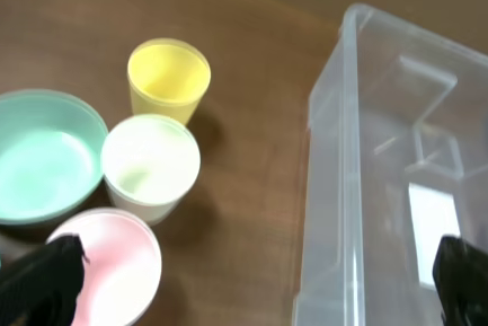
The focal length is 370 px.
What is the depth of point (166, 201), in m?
0.28
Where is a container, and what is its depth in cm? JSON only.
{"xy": [424, 111], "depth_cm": 51.6}
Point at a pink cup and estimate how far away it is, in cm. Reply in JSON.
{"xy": [123, 264], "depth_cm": 30.2}
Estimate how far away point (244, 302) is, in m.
0.33
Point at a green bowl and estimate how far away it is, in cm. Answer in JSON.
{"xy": [24, 146], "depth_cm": 34.1}
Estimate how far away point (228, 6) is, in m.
0.56
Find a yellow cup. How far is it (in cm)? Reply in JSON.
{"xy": [168, 68], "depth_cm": 38.3}
